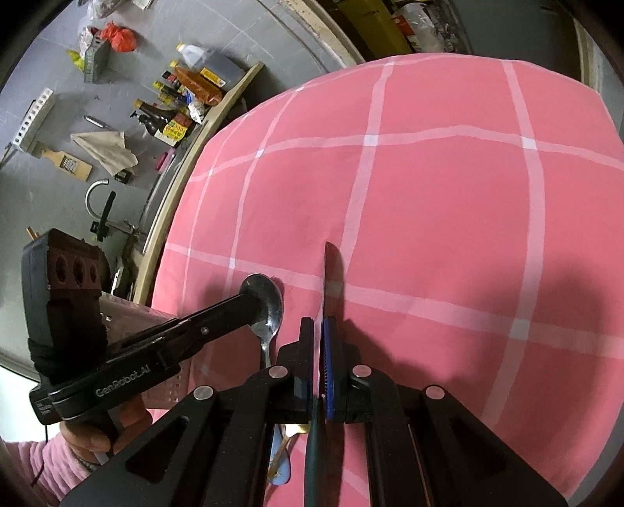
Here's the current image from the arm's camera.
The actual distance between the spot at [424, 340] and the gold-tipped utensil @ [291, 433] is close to 0.093 metres.
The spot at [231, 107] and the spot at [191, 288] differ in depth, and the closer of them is the spot at [191, 288].
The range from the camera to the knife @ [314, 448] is 0.090 metres.
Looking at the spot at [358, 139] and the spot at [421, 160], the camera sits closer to the spot at [421, 160].
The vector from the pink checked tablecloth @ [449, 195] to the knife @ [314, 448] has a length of 0.139 metres.
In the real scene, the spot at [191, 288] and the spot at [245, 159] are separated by 0.145 metres, point to point.
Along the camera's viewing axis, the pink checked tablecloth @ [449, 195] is 0.101 metres out.
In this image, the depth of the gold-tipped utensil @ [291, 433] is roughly 0.115 metres.
